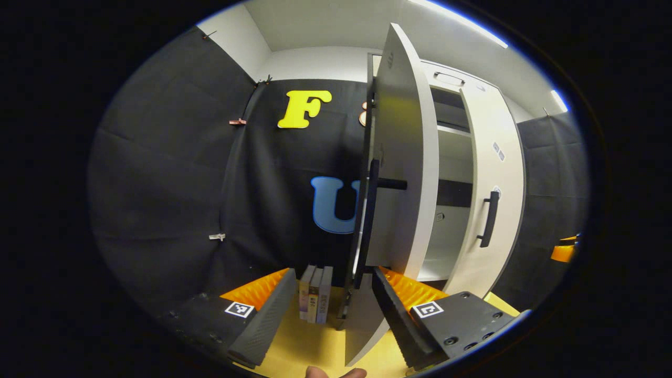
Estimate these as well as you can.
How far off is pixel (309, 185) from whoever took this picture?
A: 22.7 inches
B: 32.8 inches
B
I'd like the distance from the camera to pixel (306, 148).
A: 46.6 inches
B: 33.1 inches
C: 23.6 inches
B
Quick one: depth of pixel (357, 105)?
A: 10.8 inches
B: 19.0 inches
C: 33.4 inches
C
